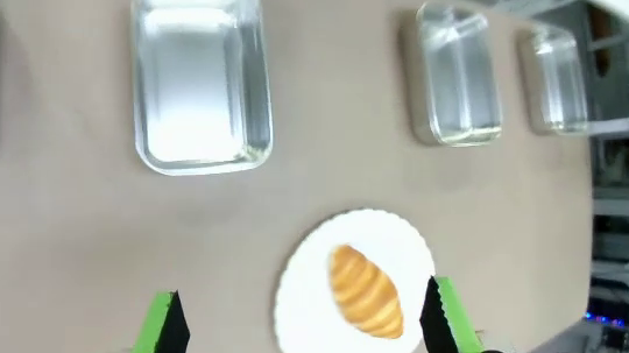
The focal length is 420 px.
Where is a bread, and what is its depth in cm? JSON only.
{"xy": [367, 296], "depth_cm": 45.3}
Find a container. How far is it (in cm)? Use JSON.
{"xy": [202, 94], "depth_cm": 43.4}
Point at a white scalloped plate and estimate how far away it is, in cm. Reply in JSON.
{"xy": [325, 351], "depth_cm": 47.1}
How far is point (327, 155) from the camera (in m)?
0.485
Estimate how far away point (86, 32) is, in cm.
39.4
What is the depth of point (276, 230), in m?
0.463
